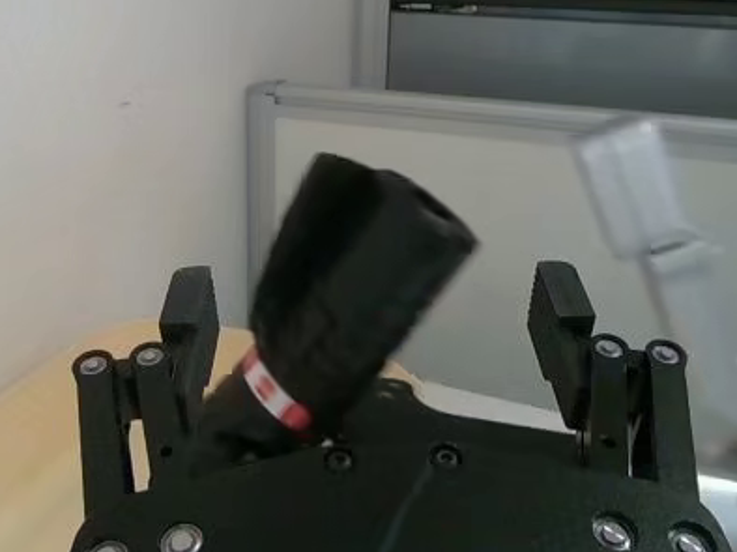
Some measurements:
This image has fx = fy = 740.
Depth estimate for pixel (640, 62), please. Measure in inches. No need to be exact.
~40 in
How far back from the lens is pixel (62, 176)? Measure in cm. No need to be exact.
~56 cm
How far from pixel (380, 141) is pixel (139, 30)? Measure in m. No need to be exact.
~0.29 m
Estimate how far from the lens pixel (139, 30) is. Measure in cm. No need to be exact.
~61 cm
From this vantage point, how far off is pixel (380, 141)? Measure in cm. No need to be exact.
~80 cm
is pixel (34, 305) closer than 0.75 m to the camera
Yes
